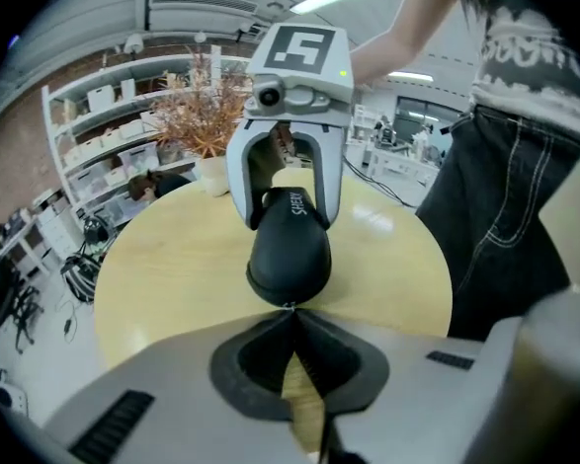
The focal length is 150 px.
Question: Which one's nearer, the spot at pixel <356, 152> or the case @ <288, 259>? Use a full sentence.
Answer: Depth-wise, of the spot at pixel <356, 152> and the case @ <288, 259>, the nearer is the case @ <288, 259>.

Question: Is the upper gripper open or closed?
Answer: The upper gripper is closed around something.

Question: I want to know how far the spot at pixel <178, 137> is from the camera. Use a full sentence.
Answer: The z-distance from the camera to the spot at pixel <178, 137> is 190 mm.

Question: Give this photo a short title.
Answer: Two grippers over a round table

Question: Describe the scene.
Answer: Two grippers meet over a round, light wooden table, and the upper one holds a smooth black object with pale lettering. A person in dark trousers with light stitching stands on the right. Behind them is a bright room with white shelves full of boxes and a potted plant with reddish-brown foliage.

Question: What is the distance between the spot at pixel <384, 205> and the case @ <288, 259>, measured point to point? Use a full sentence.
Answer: As the crow flies, the spot at pixel <384, 205> to the case @ <288, 259> is 277 mm.

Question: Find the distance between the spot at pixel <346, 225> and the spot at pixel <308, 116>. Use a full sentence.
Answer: The distance of the spot at pixel <346, 225> from the spot at pixel <308, 116> is about 156 mm.

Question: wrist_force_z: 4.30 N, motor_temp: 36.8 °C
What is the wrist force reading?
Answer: The wrist force reads 4.30 N.

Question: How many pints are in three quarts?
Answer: Six pints

